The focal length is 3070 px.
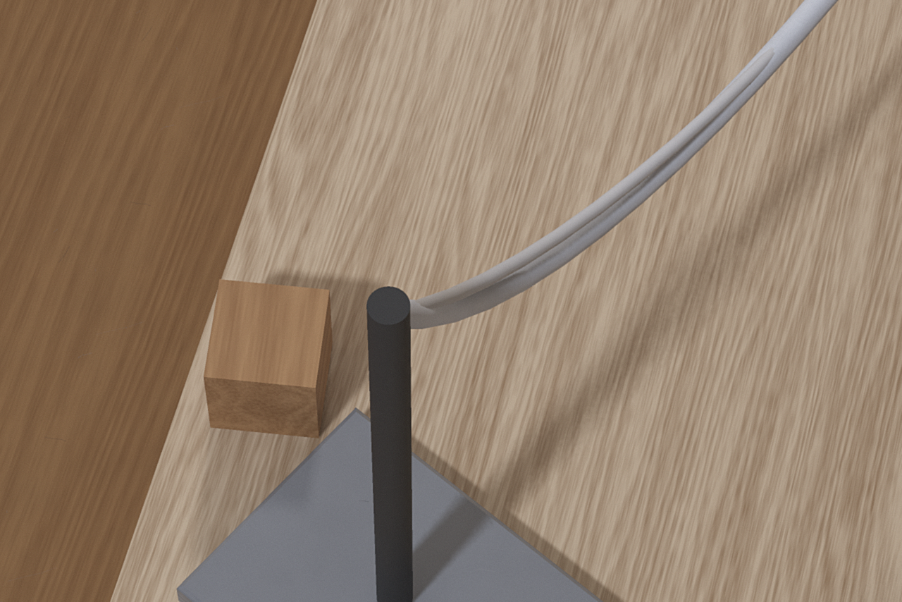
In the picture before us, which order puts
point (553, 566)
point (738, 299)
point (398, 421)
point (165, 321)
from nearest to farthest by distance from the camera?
1. point (398, 421)
2. point (553, 566)
3. point (738, 299)
4. point (165, 321)

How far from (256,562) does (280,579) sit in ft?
0.037

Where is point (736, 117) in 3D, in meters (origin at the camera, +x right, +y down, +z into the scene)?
(0.114, -0.073, 1.225)

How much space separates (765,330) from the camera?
1.179 meters

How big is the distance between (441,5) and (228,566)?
10.53 inches

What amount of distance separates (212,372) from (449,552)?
0.109 meters

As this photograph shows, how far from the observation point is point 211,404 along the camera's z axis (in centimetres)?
114.0

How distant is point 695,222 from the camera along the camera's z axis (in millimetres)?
1202

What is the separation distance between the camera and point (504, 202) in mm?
1205

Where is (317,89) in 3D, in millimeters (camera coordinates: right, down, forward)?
(-53, -84, 1230)

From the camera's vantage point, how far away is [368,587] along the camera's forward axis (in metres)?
1.109

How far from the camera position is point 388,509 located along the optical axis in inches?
40.44

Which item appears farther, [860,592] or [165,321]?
[165,321]

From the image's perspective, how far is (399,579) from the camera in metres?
1.078

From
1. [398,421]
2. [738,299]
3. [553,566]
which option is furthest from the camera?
[738,299]

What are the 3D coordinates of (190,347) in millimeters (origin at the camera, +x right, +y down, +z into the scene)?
(-177, 32, 2087)

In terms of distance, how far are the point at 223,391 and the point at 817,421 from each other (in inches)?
8.82

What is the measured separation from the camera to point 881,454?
1.153m

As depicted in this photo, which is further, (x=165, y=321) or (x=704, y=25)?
(x=165, y=321)

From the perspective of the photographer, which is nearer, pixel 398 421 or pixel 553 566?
pixel 398 421

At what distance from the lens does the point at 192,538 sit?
1.134 metres

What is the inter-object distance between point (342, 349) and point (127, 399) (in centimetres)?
91.3

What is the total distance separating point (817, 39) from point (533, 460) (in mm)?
224
